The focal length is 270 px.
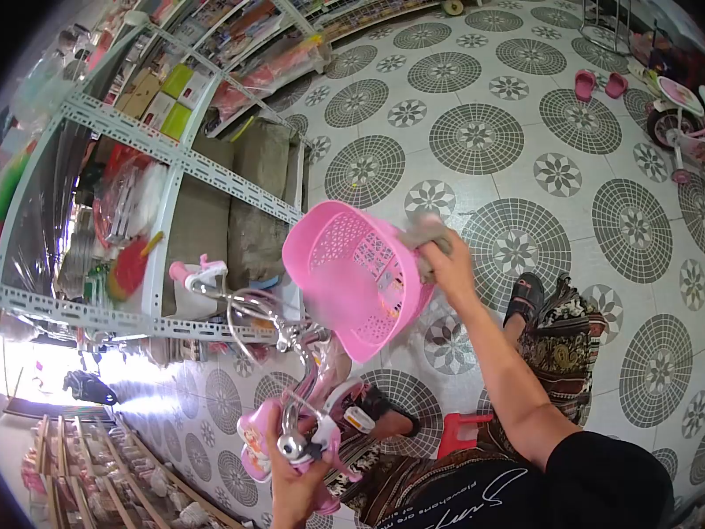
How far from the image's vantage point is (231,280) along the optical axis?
875 millimetres

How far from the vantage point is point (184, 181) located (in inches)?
34.63

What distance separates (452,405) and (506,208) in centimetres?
67.6

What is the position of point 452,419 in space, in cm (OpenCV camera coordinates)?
(29.4, 46.0, 67.2)

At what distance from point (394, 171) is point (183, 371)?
187.1 cm

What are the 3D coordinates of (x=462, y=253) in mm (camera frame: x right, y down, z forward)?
(157, -18, 368)

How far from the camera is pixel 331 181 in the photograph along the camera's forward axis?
47.67 inches

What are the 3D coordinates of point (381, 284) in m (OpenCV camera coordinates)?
(0.057, 0.039, 0.528)

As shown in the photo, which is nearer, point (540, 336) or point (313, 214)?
point (540, 336)

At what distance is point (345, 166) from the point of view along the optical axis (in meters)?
1.195

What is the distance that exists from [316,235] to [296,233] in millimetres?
41

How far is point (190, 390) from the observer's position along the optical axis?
1.466 meters

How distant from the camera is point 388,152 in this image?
3.580 feet

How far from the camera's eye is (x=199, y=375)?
4.684 ft

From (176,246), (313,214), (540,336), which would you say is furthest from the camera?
(176,246)

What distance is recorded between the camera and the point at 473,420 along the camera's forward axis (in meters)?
0.647

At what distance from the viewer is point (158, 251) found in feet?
1.796

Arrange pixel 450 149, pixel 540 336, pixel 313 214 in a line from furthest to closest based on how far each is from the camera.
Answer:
pixel 450 149, pixel 313 214, pixel 540 336

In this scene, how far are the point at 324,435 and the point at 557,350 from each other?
1.129 ft

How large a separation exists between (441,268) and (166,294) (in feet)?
2.555

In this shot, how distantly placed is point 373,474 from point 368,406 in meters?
0.400

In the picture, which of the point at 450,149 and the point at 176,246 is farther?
the point at 450,149
